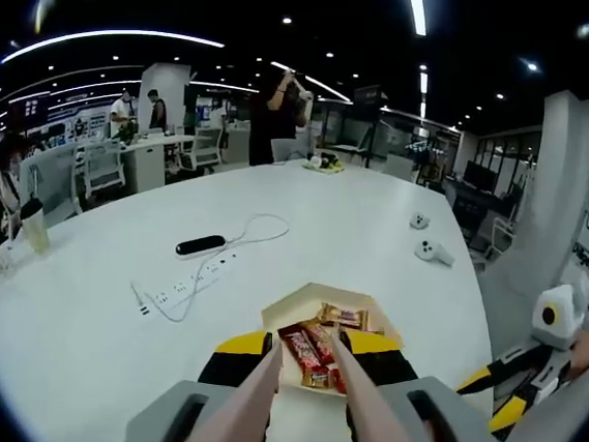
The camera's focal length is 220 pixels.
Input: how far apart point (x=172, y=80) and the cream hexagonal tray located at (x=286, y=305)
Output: 585.0 cm
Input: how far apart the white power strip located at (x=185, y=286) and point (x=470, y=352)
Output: 55.2 cm
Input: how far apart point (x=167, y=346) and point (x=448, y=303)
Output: 55.1 cm
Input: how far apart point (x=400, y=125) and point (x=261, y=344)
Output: 579.8 cm
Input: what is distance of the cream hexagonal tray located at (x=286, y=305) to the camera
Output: 32.9 cm
